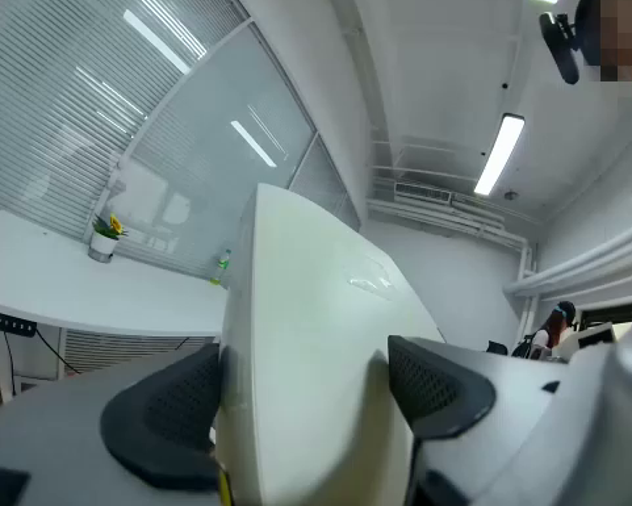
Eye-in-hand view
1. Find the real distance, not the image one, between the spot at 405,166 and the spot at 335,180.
Roughly 1.62 metres.
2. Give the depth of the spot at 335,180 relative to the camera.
It's about 2.34 metres away.
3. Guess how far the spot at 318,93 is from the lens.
It's about 1.51 metres away.
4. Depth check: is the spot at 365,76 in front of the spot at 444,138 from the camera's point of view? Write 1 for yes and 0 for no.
1
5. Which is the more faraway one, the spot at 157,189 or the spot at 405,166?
It would be the spot at 405,166.
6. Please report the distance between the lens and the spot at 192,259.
Its depth is about 1.09 metres.
